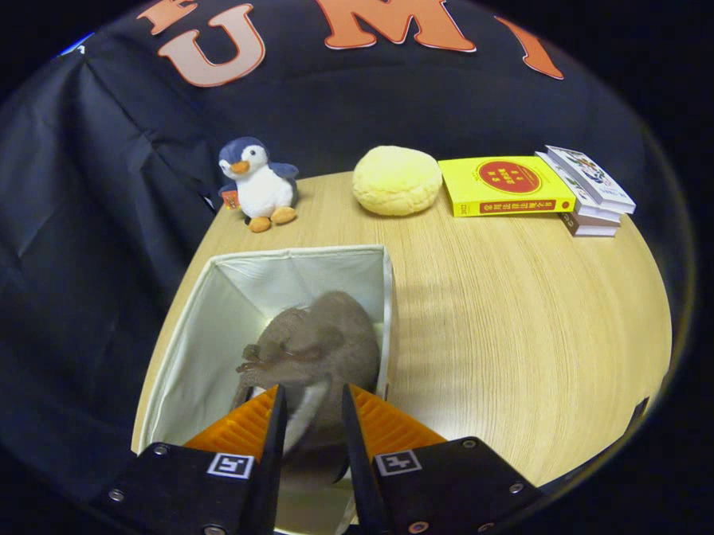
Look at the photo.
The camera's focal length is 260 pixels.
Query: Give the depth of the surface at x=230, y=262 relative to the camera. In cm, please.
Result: It's 24.8 centimeters away.
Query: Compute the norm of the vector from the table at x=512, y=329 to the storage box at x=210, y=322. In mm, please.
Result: About 382 millimeters.
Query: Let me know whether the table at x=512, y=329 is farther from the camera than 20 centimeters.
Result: Yes.
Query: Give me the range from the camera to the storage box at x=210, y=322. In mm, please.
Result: Close to 236 millimeters.
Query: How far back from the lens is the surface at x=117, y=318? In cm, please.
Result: Close to 49.9 centimeters.
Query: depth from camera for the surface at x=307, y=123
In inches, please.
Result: Its depth is about 23.0 inches.
